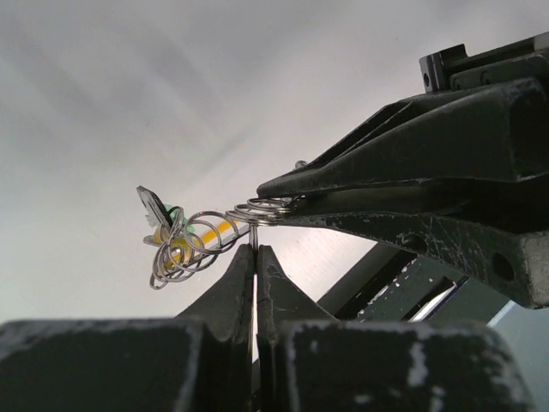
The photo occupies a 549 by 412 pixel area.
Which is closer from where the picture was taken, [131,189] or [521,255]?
[521,255]

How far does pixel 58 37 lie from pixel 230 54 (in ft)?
0.459

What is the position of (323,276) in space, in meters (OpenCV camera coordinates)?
(0.048, 0.070, 0.366)

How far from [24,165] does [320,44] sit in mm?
277

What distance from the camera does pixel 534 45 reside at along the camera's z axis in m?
0.094

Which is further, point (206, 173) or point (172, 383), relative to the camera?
point (206, 173)

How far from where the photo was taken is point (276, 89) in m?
0.336

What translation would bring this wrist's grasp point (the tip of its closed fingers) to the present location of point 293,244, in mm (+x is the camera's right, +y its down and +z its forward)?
(26, 18, 206)

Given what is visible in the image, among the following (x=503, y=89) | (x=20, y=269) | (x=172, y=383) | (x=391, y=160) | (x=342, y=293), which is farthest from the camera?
(x=342, y=293)

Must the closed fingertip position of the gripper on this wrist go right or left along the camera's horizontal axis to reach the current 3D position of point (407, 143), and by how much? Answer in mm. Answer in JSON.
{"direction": "right", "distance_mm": 48}

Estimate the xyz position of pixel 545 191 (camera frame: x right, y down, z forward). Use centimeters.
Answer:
(6.8, -0.4, 9.4)

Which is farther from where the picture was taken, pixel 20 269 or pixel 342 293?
pixel 342 293

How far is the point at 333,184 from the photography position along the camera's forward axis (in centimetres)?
14.4

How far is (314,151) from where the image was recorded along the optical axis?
0.350m

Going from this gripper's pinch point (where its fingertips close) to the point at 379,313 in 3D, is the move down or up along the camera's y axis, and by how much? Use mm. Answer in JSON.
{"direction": "down", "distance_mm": 92}

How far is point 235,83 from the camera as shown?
1.076ft

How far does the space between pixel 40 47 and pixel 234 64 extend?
6.21 inches

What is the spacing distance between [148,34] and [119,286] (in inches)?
8.60

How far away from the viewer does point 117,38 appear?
0.303 meters

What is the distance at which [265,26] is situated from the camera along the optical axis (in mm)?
329

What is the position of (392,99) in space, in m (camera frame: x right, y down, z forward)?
(0.114, -0.103, 0.362)

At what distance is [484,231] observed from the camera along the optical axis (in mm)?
102

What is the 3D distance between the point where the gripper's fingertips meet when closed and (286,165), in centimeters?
20.5

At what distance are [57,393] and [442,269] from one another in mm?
414

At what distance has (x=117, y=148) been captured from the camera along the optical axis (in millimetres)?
311

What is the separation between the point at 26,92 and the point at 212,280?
221 millimetres

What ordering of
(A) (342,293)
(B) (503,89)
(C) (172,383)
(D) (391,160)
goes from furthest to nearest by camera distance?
(A) (342,293) > (D) (391,160) > (B) (503,89) > (C) (172,383)
